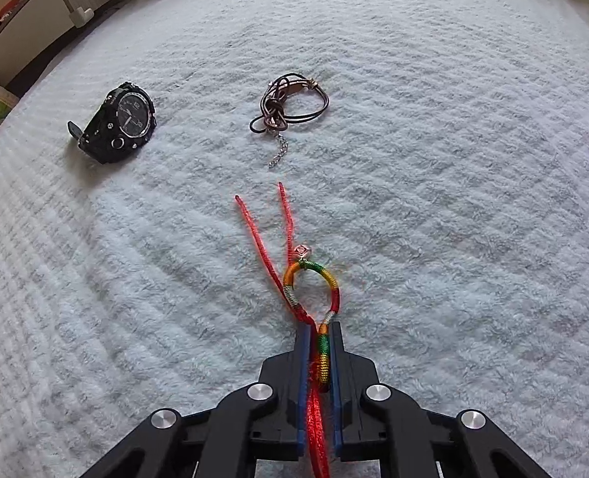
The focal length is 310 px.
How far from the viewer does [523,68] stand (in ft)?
0.61

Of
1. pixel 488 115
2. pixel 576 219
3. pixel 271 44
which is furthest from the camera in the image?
pixel 271 44

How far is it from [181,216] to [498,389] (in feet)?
0.58

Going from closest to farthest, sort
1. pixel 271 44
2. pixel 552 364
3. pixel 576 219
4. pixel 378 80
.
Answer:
pixel 552 364 → pixel 576 219 → pixel 378 80 → pixel 271 44

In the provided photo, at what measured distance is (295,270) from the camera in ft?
0.43

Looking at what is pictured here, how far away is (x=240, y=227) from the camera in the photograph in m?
0.15

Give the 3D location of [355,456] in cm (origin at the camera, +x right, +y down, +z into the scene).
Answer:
(1.5, 5.6, 6.3)

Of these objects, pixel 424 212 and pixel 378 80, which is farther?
pixel 378 80

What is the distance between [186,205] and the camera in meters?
0.16

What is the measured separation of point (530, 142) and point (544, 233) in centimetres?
7.0

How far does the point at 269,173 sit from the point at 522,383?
16.2 centimetres

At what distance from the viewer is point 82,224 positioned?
18.1 cm

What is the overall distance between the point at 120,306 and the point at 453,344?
162 millimetres

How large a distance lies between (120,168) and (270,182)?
12.9 centimetres

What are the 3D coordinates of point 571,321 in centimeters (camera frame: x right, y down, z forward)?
(13.1, 3.6, 9.5)

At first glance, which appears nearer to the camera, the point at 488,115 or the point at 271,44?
the point at 488,115

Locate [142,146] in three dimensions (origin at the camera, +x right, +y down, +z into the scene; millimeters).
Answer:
(-118, -73, 207)

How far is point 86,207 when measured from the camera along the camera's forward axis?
18.9 cm

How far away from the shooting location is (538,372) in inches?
3.56

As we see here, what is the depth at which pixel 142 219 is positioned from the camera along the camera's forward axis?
16.7cm

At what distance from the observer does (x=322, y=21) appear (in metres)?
0.26

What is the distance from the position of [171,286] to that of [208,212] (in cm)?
4.4

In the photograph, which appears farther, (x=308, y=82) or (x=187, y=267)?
(x=308, y=82)
